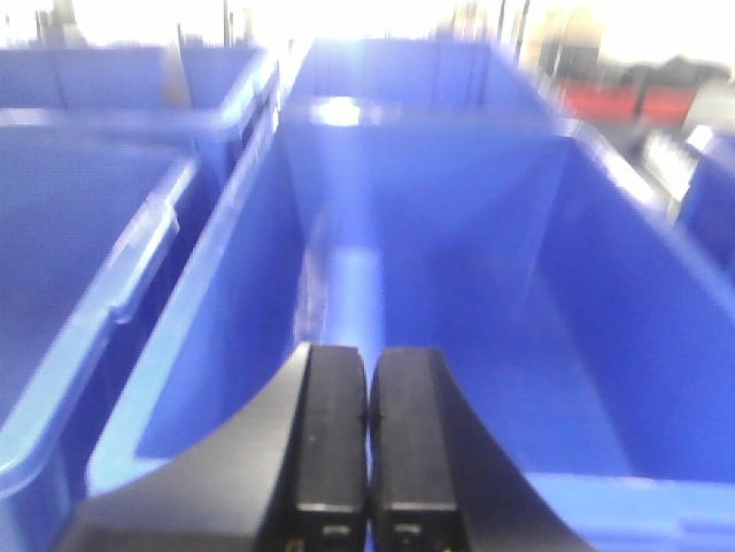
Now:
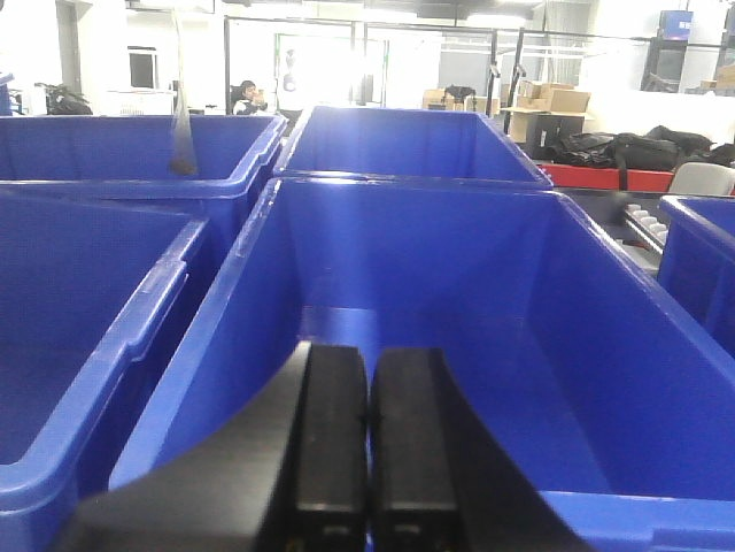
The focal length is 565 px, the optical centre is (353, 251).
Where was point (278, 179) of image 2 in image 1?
[276, 117]
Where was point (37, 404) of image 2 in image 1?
[29, 353]
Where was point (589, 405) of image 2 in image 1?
[600, 358]
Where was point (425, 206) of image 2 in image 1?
[434, 145]
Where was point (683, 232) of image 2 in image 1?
[712, 170]
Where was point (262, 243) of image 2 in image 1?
[258, 188]
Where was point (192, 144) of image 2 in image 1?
[184, 74]
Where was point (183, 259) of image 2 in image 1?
[170, 204]
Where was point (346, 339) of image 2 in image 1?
[349, 288]
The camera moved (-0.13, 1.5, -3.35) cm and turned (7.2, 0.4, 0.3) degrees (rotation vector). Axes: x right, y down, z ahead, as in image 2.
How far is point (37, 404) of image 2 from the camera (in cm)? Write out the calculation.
In image 1: (29, 353)
Lens distortion: small
Without the rotation = (29, 353) rotated by (-7.2, -0.4, -0.3) degrees = (14, 431)
Shift in y = 431 - 404 = 27 px
Pixels from centre = 431 - 251 = 180 px
Depth = (focal length × move down - pixels from centre × move ahead) / shift = (565 × 1.5 - 180 × (-3.35)) / 27 = (847.5 - (-603)) / 27 = 1450.5 / 27 = 53.7 cm
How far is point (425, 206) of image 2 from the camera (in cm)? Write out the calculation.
In image 1: (434, 145)
Lens distortion: small
Without the rotation = (434, 145) rotated by (-7.2, -0.4, -0.3) degrees = (428, 217)
Shift in y = 217 - 206 = 11 px
Pixels from centre = 217 - 251 = -34 px
Depth = (focal length × move down - pixels from centre × move ahead) / shift = (565 × 1.5 - (-34) × (-3.35)) / 11 = (847.5 - 113.9) / 11 = 733.6 / 11 = 66.7 cm
